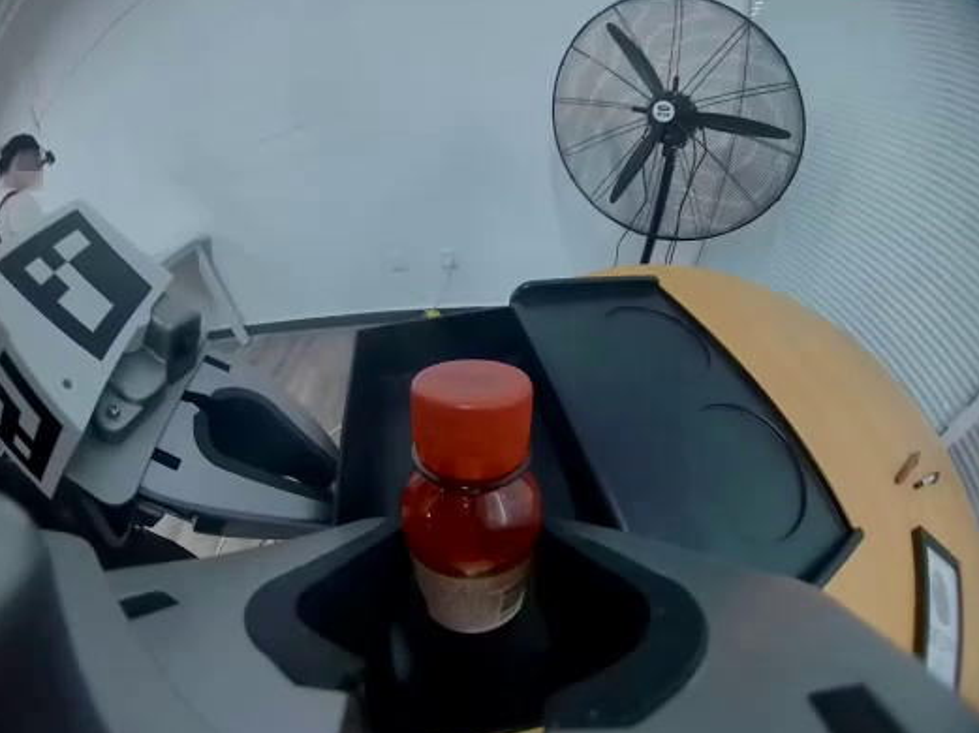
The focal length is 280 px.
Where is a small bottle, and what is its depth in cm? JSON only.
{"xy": [472, 497], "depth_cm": 7.0}
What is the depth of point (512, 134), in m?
0.918
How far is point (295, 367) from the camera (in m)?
1.400
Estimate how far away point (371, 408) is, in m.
0.210
